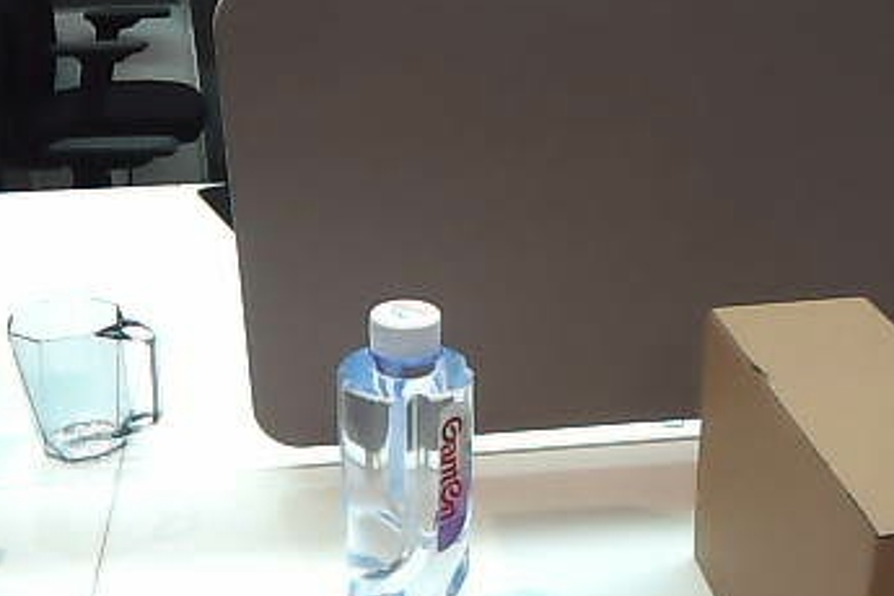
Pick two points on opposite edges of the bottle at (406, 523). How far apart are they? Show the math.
Actual size ≈ 6.0 cm
Opposite edges: (345, 523), (470, 523)
Size in pixels = 470 - 345 = 125 px
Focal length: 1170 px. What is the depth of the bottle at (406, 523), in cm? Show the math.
Depth = focal length * actual size / size in pixels = 1170 * 6.0 / 125 = 56.2 cm
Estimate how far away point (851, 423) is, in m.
0.549
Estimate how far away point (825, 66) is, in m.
0.756
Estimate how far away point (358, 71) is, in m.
0.723
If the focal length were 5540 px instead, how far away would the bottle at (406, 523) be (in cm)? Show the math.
Depth = focal length * actual size / size in pixels = 5540 * 6.0 / 125 = 265.9 cm
